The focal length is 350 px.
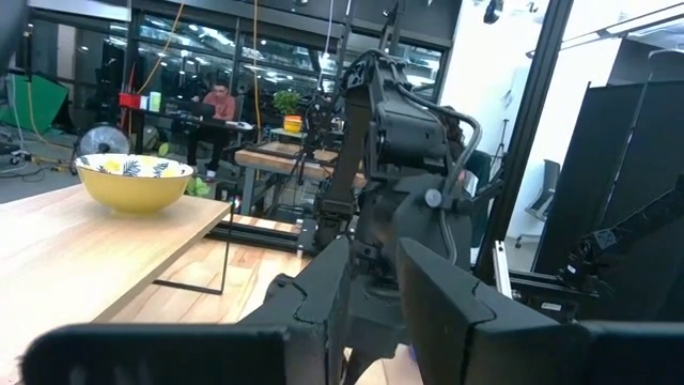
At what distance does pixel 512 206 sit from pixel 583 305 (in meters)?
0.32

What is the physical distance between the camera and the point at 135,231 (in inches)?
14.22

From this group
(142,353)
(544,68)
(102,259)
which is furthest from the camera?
(544,68)

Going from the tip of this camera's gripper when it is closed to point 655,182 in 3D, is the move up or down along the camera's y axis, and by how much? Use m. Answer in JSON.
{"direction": "up", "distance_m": 0.098}

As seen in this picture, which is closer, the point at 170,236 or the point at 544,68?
the point at 170,236

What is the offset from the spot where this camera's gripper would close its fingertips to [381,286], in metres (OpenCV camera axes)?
(0.021, 0.058, 0.187)

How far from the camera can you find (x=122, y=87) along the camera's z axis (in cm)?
386.0

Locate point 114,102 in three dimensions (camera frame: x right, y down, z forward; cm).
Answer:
(-263.1, -107.5, 393.4)

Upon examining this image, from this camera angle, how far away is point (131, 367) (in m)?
0.04

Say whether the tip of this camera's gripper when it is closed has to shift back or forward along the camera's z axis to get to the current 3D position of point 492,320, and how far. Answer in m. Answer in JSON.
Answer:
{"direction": "back", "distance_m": 0.050}

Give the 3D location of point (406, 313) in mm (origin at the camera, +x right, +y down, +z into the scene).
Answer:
(17, 33, 96)

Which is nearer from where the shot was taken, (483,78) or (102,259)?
(102,259)

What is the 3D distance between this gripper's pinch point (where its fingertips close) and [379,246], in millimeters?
163

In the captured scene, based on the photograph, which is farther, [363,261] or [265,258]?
[265,258]

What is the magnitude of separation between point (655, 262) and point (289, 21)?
3.79 meters

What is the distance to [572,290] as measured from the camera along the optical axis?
0.82 meters

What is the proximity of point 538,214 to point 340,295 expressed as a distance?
439.9cm

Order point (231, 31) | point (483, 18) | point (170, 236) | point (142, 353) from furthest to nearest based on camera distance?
point (483, 18)
point (231, 31)
point (170, 236)
point (142, 353)

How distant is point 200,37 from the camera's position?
3752mm

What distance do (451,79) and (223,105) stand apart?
2692 mm

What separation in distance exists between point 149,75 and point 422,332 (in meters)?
4.51

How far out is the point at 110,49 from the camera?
151.45 inches

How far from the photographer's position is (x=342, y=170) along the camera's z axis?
64.7cm

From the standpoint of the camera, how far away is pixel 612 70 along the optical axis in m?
3.55

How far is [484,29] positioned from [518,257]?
2.69 metres

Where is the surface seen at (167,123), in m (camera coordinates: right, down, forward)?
(-1.906, -0.779, 3.709)

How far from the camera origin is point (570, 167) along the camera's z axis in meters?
2.78
